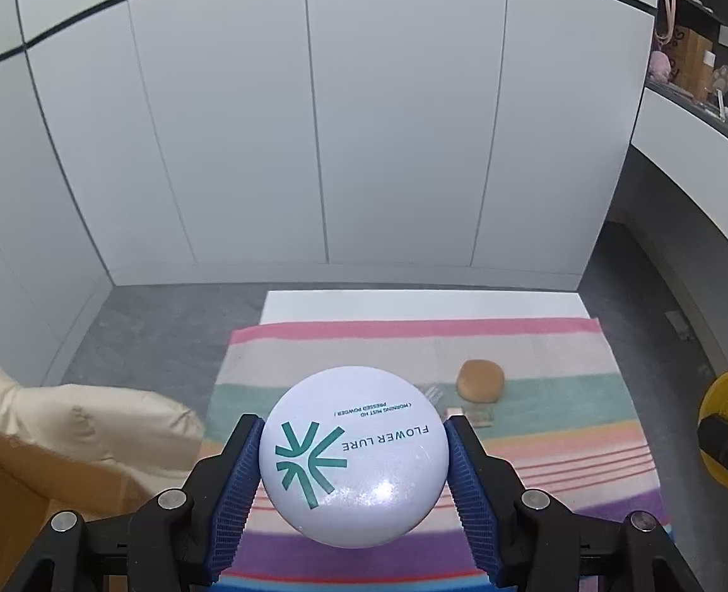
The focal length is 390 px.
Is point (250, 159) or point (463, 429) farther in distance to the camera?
point (250, 159)

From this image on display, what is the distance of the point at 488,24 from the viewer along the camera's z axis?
0.727 meters

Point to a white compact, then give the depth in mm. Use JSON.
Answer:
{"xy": [353, 455], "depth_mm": 102}

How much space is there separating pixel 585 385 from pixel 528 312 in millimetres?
153

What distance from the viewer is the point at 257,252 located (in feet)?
4.053

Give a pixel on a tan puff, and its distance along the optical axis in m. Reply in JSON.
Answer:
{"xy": [479, 380], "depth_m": 0.481}

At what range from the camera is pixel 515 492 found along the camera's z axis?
7.7 centimetres

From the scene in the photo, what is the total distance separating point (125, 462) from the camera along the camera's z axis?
1.390 feet

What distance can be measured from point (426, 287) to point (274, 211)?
22.16 inches

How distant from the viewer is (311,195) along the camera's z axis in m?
1.087

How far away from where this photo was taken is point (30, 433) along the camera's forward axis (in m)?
0.377

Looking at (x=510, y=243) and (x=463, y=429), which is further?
(x=510, y=243)

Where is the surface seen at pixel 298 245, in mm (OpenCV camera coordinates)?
(-205, -160, 1212)

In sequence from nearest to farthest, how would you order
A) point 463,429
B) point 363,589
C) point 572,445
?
1. point 463,429
2. point 363,589
3. point 572,445

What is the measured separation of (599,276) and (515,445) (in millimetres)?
1237

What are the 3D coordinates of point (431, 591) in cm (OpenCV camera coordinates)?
(7.2, 29.6, 30.5)

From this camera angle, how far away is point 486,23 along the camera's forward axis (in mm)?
724

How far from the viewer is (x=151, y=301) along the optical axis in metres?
1.276

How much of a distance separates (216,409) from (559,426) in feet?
1.473

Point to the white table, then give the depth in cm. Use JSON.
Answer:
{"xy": [416, 303], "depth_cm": 60.4}
